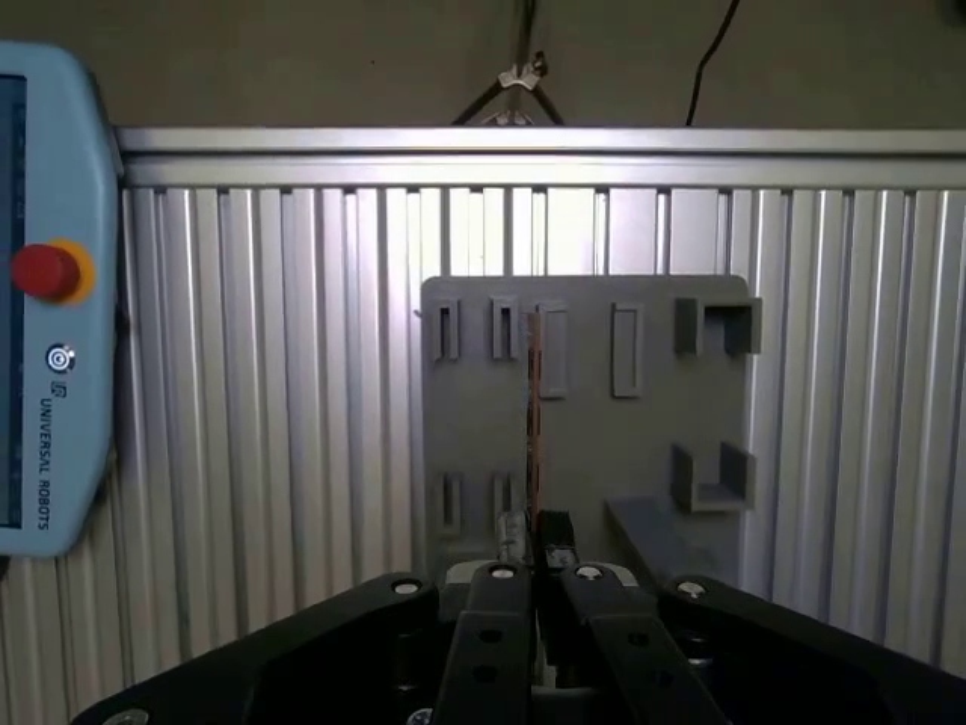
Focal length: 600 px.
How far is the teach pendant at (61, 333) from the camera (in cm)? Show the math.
Physical size ≈ 28.7 cm
Edge pixels: (61, 50), (61, 553)
Apparent size = 553 - 50 = 503 px
Distance from the camera = focal length × physical size / apparent size = 600 × 28.7 / 503 = 34.2 cm
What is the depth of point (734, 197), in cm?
37.4
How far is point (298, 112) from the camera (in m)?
1.101
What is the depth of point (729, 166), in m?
0.373
